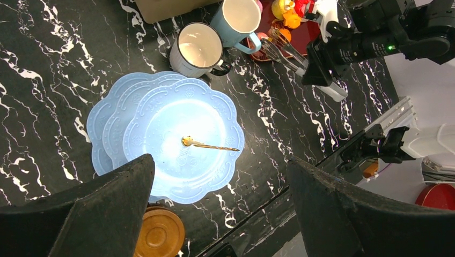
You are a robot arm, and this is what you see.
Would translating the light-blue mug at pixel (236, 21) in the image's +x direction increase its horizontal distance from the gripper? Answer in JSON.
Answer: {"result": true}
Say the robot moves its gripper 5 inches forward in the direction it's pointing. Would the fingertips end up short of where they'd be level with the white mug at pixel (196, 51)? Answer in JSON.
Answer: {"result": true}
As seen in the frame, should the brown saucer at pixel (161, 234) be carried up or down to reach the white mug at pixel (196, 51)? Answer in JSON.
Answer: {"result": "up"}
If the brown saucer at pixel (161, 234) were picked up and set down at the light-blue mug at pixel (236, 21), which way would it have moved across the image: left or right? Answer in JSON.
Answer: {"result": "right"}
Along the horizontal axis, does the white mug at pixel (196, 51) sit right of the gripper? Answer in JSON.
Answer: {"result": false}
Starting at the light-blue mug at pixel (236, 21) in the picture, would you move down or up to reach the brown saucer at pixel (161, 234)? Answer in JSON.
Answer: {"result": "down"}
